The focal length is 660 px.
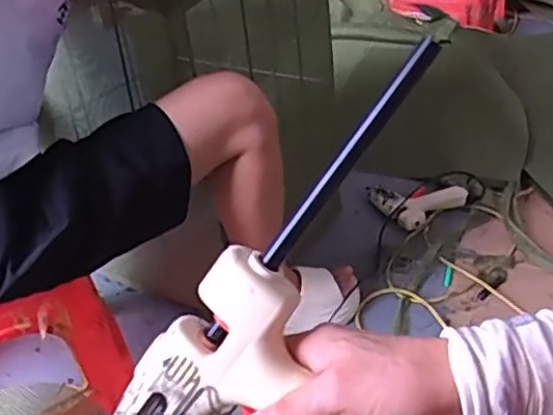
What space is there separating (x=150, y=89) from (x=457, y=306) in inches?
27.35

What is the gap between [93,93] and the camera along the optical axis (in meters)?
1.037

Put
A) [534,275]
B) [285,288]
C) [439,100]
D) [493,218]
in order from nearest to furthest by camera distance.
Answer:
[285,288] → [534,275] → [493,218] → [439,100]

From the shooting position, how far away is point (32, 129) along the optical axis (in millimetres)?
788

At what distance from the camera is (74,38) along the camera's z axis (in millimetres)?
979

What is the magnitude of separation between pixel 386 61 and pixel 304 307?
74.6cm

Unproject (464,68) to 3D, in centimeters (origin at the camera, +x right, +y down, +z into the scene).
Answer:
(46.1, -34.0, 158.9)

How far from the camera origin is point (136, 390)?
0.377 meters

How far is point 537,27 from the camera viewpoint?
2.193 metres

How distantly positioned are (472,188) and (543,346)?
3.434 feet

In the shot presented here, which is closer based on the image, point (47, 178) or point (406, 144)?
point (47, 178)

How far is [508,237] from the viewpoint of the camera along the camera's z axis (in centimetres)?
120.8

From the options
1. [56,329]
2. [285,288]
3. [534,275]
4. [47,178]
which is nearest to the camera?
[285,288]

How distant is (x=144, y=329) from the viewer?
1.123 metres

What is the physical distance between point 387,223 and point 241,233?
0.441m

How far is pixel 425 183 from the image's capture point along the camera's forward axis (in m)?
1.356

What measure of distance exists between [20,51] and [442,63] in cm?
105.1

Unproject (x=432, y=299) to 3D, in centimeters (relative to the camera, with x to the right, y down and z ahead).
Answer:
(27.2, 16.0, 113.1)

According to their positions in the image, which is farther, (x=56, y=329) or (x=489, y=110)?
(x=489, y=110)

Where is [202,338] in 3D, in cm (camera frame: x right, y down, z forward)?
(-4.1, 7.3, 36.8)

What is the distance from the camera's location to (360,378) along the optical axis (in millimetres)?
315

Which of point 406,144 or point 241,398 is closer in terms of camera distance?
point 241,398

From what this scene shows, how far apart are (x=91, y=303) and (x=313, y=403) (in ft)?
2.129
